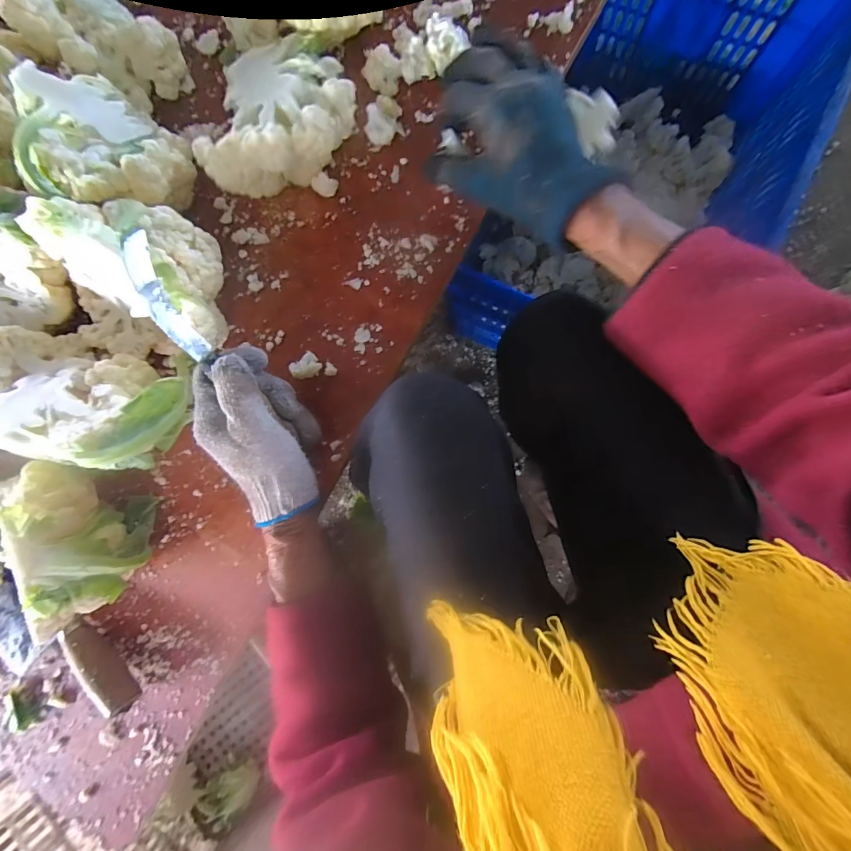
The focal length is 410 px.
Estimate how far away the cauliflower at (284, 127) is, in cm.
36.1
